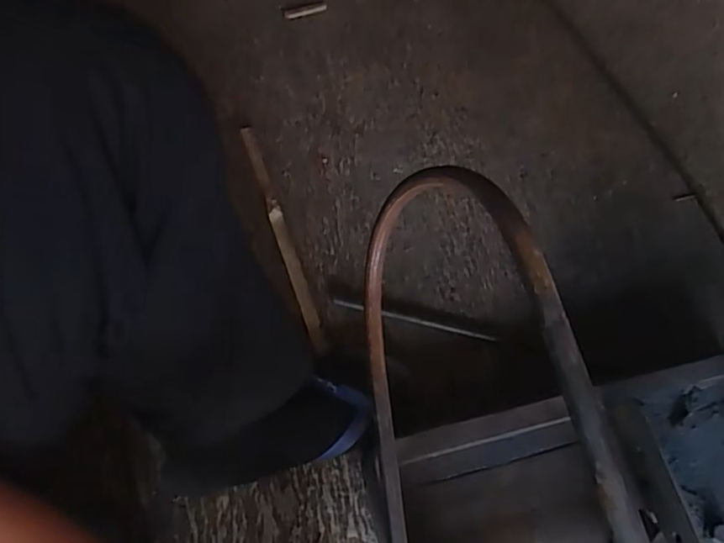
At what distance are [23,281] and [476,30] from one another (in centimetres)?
77.5

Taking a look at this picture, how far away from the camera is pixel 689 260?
29.46 inches

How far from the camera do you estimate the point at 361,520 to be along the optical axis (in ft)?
1.978

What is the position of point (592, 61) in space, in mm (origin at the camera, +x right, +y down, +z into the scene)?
(338, -307, 853)

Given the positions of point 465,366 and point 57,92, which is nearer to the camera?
point 57,92

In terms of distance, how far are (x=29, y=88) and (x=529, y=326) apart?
57.1 cm

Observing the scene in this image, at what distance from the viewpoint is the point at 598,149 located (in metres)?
0.792

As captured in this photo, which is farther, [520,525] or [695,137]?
[695,137]

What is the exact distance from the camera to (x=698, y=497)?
0.547m

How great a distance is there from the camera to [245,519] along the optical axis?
60.0 centimetres

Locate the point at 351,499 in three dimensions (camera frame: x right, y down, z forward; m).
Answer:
(-0.011, 0.240, 0.611)

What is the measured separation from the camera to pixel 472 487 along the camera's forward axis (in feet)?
1.818

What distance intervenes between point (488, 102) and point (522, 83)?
2.44 inches

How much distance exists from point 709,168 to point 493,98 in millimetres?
308

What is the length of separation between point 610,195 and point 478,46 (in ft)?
0.944

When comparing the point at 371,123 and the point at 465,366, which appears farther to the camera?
the point at 371,123

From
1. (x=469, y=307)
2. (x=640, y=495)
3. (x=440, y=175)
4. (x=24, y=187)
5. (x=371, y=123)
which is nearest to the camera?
(x=24, y=187)

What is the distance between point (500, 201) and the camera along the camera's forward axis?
27.3 centimetres

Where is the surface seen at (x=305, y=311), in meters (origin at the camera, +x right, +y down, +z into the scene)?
(-0.066, 0.047, 0.682)

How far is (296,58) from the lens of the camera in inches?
33.76

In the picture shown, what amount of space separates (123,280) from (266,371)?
0.227m

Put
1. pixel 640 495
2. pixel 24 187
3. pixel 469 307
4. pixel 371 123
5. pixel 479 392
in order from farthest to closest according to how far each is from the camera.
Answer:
pixel 371 123 > pixel 469 307 > pixel 479 392 > pixel 640 495 > pixel 24 187

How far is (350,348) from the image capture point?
646 millimetres
